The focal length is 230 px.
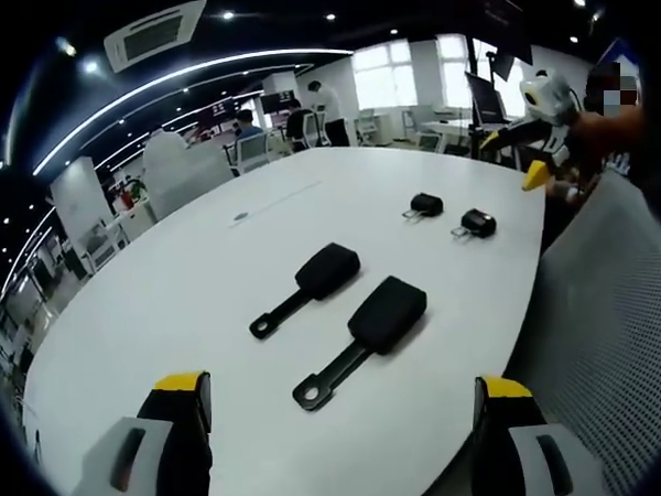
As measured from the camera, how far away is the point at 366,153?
2.802ft

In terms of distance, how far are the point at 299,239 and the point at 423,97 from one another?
183.12 inches

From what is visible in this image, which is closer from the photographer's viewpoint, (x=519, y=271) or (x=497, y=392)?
(x=497, y=392)

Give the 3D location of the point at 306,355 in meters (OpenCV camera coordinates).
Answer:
(-0.025, 0.109, 0.219)

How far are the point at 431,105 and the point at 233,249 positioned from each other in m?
4.540

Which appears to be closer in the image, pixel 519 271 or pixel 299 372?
pixel 299 372

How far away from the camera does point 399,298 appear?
218mm

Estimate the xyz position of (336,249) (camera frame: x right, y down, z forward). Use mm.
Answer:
(8, 2, 305)

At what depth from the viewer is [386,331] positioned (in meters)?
0.197

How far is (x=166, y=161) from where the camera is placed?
90.4cm

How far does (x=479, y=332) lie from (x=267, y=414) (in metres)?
0.226

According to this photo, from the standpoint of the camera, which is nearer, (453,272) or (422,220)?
(453,272)

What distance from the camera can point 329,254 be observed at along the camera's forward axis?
0.302 metres

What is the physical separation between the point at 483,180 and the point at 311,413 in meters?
0.622

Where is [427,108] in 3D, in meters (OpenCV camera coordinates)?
(1.714, -2.560, 3.415)

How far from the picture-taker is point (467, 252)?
293 mm

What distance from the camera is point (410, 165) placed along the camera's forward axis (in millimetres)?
650

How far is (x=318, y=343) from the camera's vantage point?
8.98 inches

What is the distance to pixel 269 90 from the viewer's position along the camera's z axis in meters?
5.145

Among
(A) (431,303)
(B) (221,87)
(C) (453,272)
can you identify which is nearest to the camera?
(A) (431,303)

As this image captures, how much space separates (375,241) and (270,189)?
45.8 centimetres

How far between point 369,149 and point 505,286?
0.818 m

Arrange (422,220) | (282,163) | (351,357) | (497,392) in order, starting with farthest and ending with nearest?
(282,163) > (422,220) > (351,357) > (497,392)
